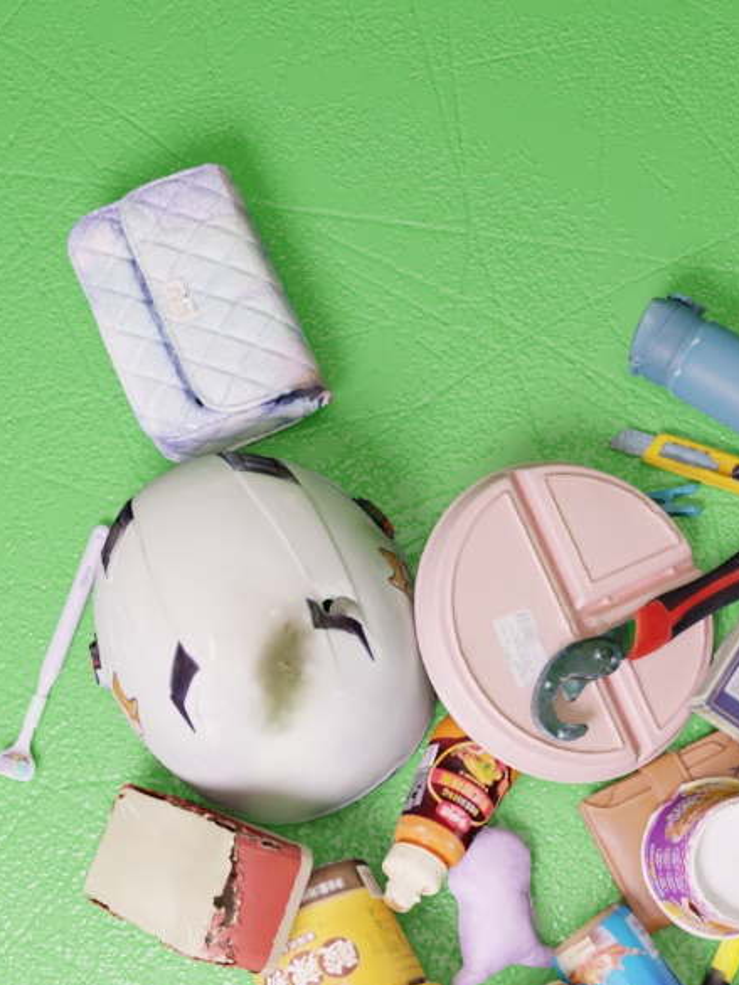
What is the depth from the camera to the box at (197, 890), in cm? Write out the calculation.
Edges: (97, 845), (293, 920)
Actual size across the view: about 13.4 cm
Size in pixels = sqrt((293 - 97)^2 + (920 - 845)^2) = 210 px
Focal length: about 1540 px
Depth = focal length * actual size / size in pixels = 1540 * 13.4 / 210 = 98.3 cm
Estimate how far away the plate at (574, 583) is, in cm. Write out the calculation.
Edges: (566, 463), (566, 784)
Actual size across the view: about 22.2 cm
Size in pixels = 784 - 463 = 321 px
Depth = focal length * actual size / size in pixels = 1540 * 22.2 / 321 = 106.5 cm
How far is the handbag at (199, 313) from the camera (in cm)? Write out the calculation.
Edges: (137, 187), (250, 443)
Actual size across the view: about 20.2 cm
Size in pixels = sqrt((250 - 137)^2 + (443 - 187)^2) = 280 px
Depth = focal length * actual size / size in pixels = 1540 * 20.2 / 280 = 111.1 cm
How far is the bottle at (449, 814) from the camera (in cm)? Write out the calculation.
Edges: (484, 749), (384, 899)
Actual size across the view: about 12.2 cm
Size in pixels = sqrt((484 - 384)^2 + (899 - 749)^2) = 180 px
Depth = focal length * actual size / size in pixels = 1540 * 12.2 / 180 = 104.4 cm
